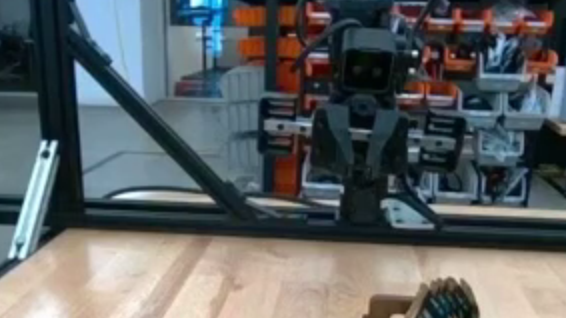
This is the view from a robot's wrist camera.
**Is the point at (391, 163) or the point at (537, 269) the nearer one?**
the point at (391, 163)

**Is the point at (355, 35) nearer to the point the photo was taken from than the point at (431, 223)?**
yes

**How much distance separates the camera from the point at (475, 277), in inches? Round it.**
26 in

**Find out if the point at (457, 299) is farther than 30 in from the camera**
no

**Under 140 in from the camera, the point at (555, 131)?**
yes

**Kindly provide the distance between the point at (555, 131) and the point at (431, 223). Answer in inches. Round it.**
62 in

